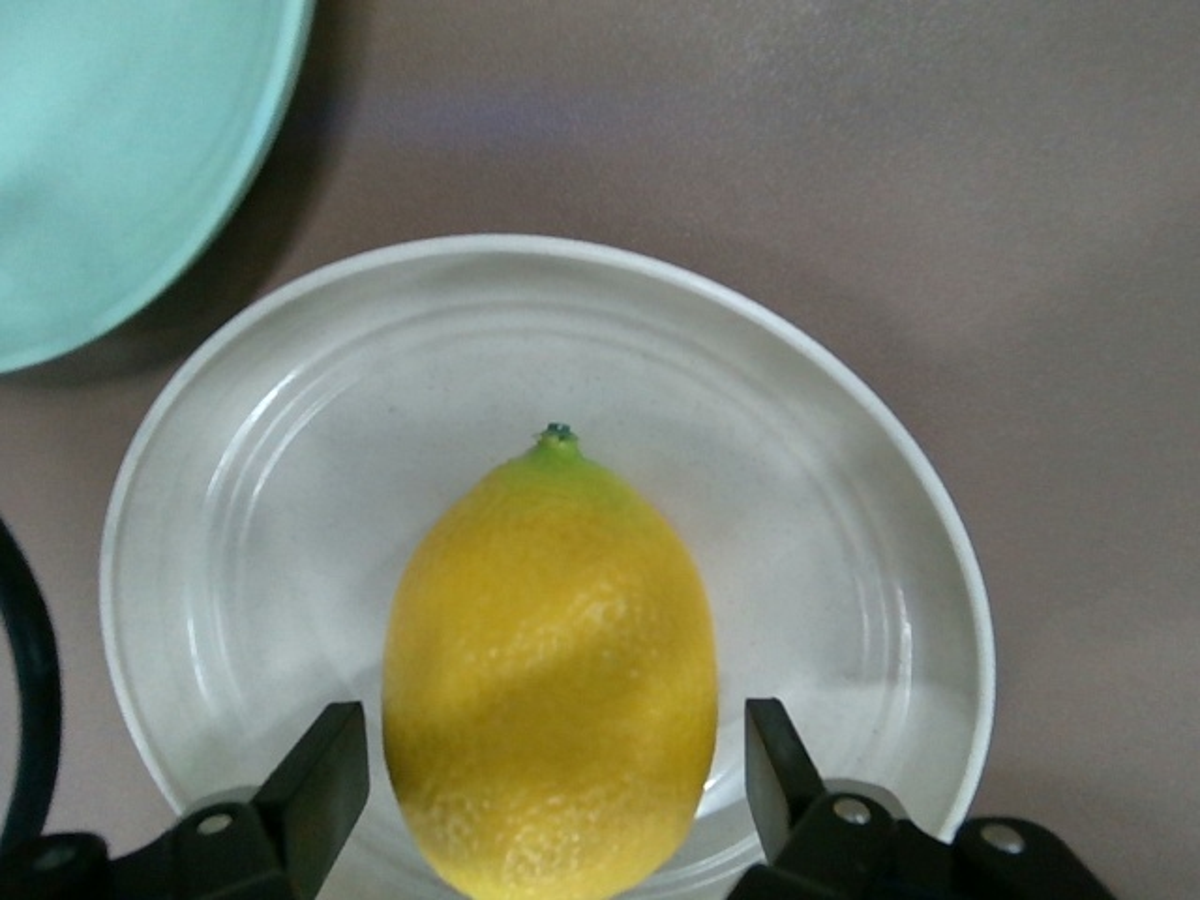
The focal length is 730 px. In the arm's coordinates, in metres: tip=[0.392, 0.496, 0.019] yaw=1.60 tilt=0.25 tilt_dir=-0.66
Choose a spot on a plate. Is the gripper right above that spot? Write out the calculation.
Plate: pixel (289, 467)
Spot straight below the gripper: (556, 717)
Error right in the image ≈ -0.071 m
Error up in the image ≈ 0.050 m
Image right, in the arm's axes = (cos(yaw), sin(yaw)) = (cos(1.60), sin(1.60)) = (-0.029, 1.000)
Image up, in the arm's axes = (-sin(yaw), cos(yaw)) = (-1.000, -0.029)
Move = error right · image right + error up · image up = -0.071 · (-0.029, 1.000) + 0.050 · (-1.000, -0.029) = (-0.048, -0.072) m
Target = tip + move = (0.392, 0.496) + (-0.048, -0.072) = (0.344, 0.424) m
Length of the move = √((-0.048)² + (-0.072)²) = 0.087 m
Lined up (within 0.02 m)? 0.087 ≥ 0.02, so no
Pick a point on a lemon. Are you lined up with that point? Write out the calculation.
Lemon: pixel (552, 655)
Spot straight below the gripper: (556, 717)
Error right in the image ≈ 0.006 m
Error up in the image ≈ 0.032 m
Image right, in the arm's axes = (cos(yaw), sin(yaw)) = (cos(1.60), sin(1.60)) = (-0.029, 1.000)
Image up, in the arm's axes = (-sin(yaw), cos(yaw)) = (-1.000, -0.029)
Move = error right · image right + error up · image up = 0.006 · (-0.029, 1.000) + 0.032 · (-1.000, -0.029) = (-0.032, 0.005) m
Target = tip + move = (0.392, 0.496) + (-0.032, 0.005) = (0.360, 0.501) m
Length of the move = √((-0.032)² + 0.005²) = 0.032 m
Lined up (within 0.02 m)? 0.032 ≥ 0.02, so no
